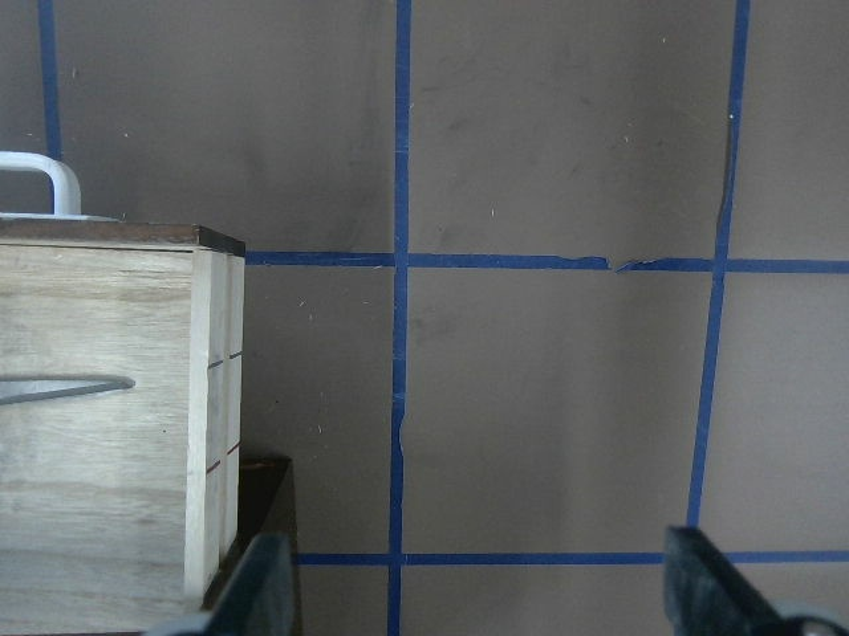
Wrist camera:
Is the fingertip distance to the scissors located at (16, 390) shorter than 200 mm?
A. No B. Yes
A
